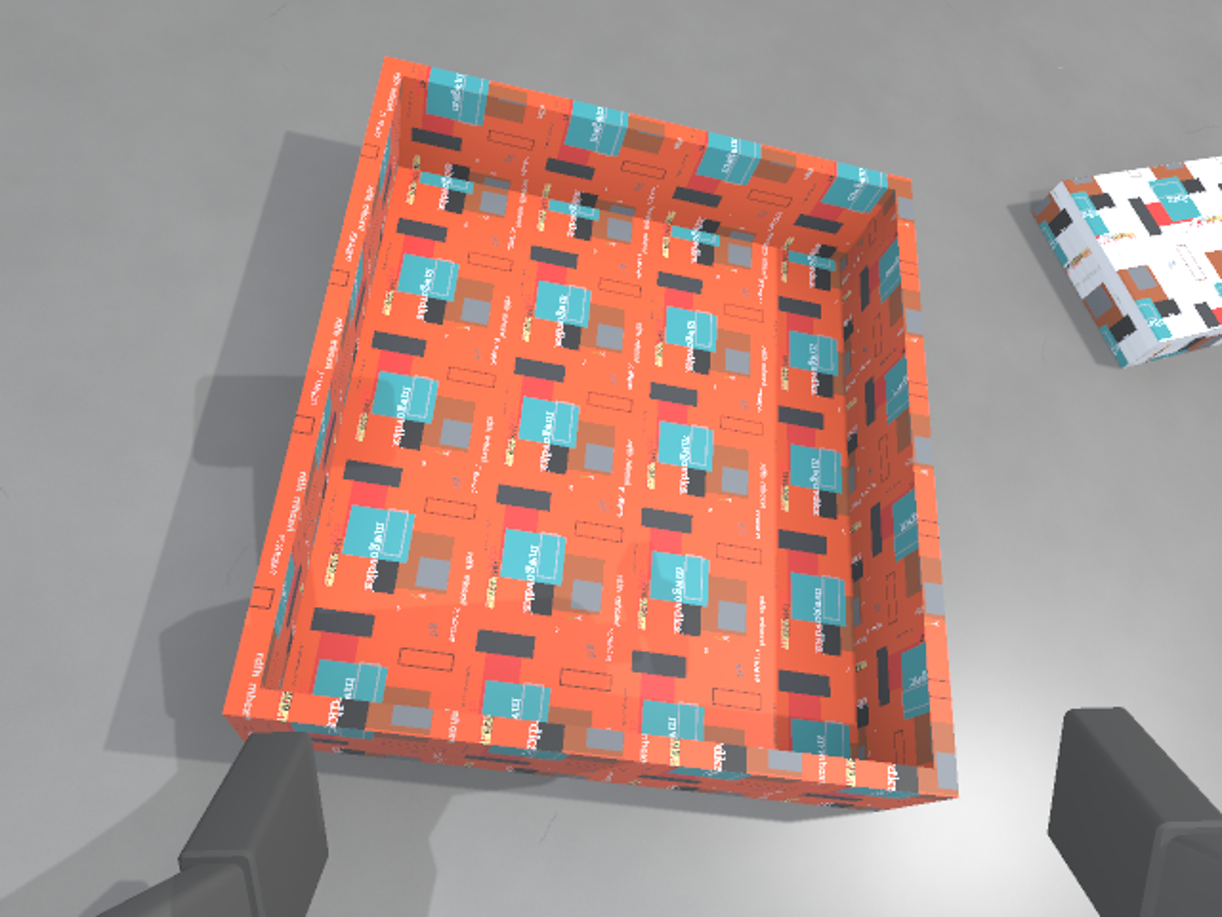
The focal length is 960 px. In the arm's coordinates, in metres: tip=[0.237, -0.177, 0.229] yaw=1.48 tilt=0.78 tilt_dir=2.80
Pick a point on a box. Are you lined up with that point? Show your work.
Box: pixel (1144, 255)
Spot straight below the gripper: (507, 848)
Gap right in the image: about 0.303 m
Gap up in the image: about 0.261 m
Image right, in the arm's axes = (cos(yaw), sin(yaw)) = (cos(1.48), sin(1.48)) = (0.091, 0.996)
Image up, in the arm's axes = (-sin(yaw), cos(yaw)) = (-0.996, 0.091)
Move = gap right * image right + gap up * image up = 0.303 * (0.091, 0.996) + 0.261 * (-0.996, 0.091) = (-0.232, 0.326) m
Goal = tip + move = (0.237, -0.177) + (-0.232, 0.326) = (0.005, 0.149) m
Length of the move = sqrt((-0.232)^2 + 0.326^2) = 0.400 m
Lined up (within 0.02 m)? 0.400 >= 0.02, so no
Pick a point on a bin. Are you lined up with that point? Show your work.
Bin: pixel (610, 465)
Spot straight below the gripper: (507, 848)
Gap right in the image: about 0.039 m
Gap up in the image: about 0.139 m
Image right, in the arm's axes = (cos(yaw), sin(yaw)) = (cos(1.48), sin(1.48)) = (0.091, 0.996)
Image up, in the arm's axes = (-sin(yaw), cos(yaw)) = (-0.996, 0.091)
Move = gap right * image right + gap up * image up = 0.039 * (0.091, 0.996) + 0.139 * (-0.996, 0.091) = (-0.135, 0.051) m
Goal = tip + move = (0.237, -0.177) + (-0.135, 0.051) = (0.102, -0.126) m
Length of the move = sqrt((-0.135)^2 + 0.051^2) = 0.144 m
Lined up (within 0.02 m)? 0.144 >= 0.02, so no
